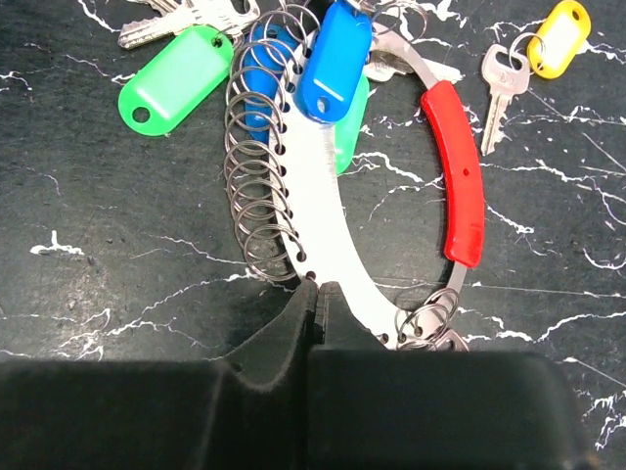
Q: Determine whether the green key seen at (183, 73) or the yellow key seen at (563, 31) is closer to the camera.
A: The green key.
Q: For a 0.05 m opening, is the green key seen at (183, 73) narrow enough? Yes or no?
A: Yes.
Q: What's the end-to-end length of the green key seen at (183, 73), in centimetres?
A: 4.9 cm.
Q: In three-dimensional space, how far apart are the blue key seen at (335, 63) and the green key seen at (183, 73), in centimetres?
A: 5.6 cm.
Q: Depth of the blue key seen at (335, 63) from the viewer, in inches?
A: 6.2 in.
